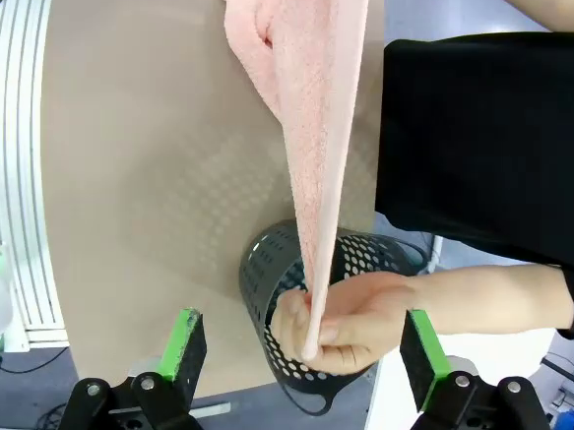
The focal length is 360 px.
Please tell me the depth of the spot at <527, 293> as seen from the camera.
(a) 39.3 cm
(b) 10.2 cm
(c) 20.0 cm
a
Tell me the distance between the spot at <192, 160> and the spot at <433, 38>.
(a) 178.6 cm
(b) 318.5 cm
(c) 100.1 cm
a
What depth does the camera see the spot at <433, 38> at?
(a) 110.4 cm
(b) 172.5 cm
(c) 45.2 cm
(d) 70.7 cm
b
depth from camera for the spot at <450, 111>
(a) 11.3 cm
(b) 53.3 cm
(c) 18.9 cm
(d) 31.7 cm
b
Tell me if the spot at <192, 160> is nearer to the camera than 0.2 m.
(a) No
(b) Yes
a
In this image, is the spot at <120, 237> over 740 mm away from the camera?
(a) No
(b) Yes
a
